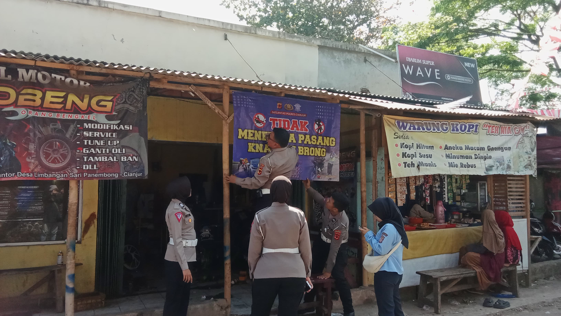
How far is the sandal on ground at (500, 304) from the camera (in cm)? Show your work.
Endpoints: (494, 303), (510, 306)
Actual size ≈ 25.5 cm
Size in the image = √((510 − 494)² + (306 − 303)²) = 16 px
Focal length ≈ 380 px
Distance from the camera = focal length × actual size ÷ size in the image = 380 × 25.5 ÷ 16 = 605.6 cm
